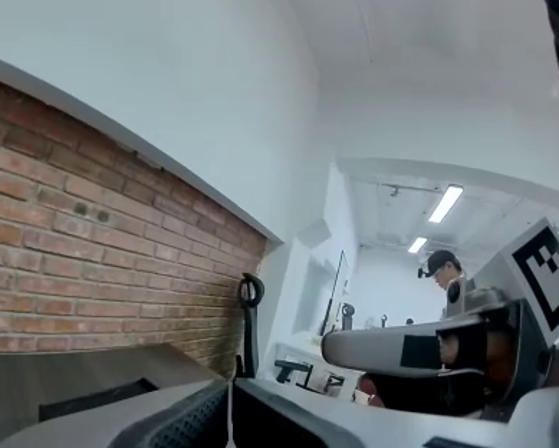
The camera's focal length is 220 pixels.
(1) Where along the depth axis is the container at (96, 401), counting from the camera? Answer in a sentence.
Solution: The z-distance from the camera to the container at (96, 401) is 21.1 centimetres.
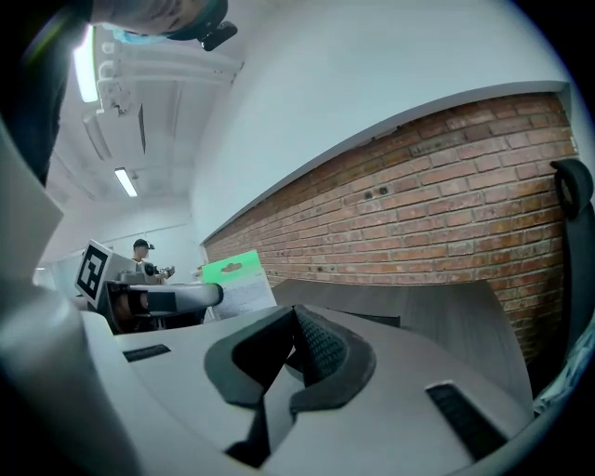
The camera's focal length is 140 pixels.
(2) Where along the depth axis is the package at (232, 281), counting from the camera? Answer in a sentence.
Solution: The z-distance from the camera to the package at (232, 281) is 15.0 centimetres.
